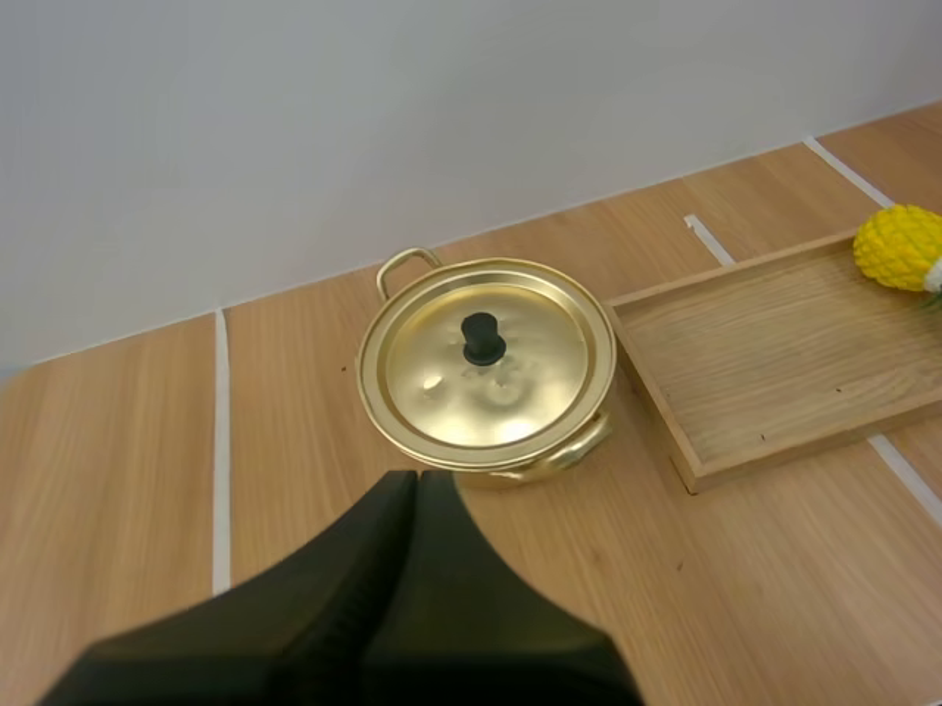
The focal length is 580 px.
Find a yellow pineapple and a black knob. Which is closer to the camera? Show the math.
Yellow pineapple: pixel (902, 246), depth ≈ 40.4 cm
Black knob: pixel (482, 340), depth ≈ 35.1 cm
Comparison: 35.1 < 40.4
Closer: black knob
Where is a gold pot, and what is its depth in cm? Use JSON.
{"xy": [487, 368], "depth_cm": 36.2}
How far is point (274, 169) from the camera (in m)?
0.45
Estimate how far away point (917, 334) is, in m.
0.41
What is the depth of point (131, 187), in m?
0.43
